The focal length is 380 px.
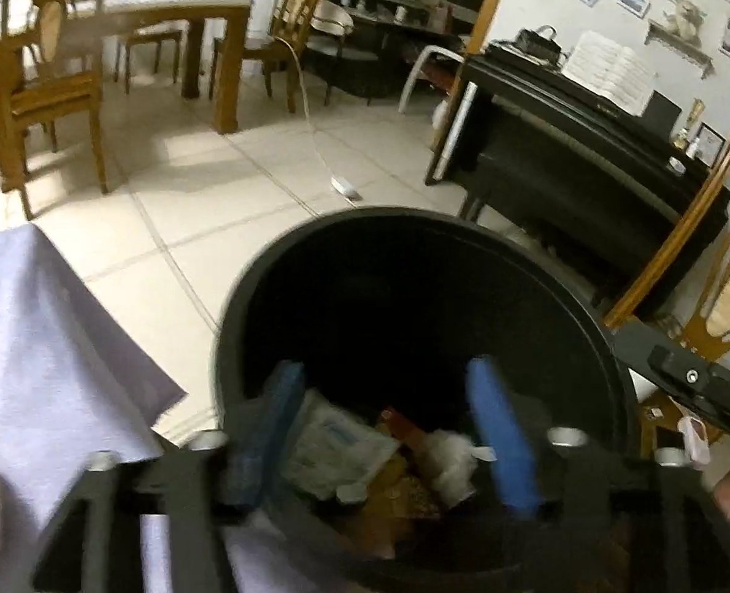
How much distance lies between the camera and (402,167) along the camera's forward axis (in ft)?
6.775

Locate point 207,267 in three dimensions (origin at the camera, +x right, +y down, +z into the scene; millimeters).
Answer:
(-527, -92, 1187)

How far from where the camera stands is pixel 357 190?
1.761 meters

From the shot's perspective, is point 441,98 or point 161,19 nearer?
point 161,19

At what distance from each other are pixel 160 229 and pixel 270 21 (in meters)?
2.409

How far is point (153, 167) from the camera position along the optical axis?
150.9cm

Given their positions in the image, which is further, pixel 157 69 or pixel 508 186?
pixel 157 69

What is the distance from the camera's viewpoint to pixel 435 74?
2.524 metres

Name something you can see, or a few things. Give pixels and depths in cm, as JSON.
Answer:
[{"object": "bin", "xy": [285, 256], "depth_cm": 22.4}]

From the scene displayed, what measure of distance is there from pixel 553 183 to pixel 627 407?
128.1 centimetres

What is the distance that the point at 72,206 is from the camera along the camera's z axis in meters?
1.188

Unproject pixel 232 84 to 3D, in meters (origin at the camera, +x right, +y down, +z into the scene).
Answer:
(-0.726, -1.110, 1.700)

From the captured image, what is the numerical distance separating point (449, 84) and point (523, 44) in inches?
49.92

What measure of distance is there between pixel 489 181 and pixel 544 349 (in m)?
1.115

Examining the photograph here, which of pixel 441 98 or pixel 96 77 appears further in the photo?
pixel 441 98

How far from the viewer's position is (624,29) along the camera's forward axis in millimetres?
1167

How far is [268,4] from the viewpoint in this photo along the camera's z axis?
2.396 metres

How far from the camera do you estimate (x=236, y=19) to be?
1406 millimetres
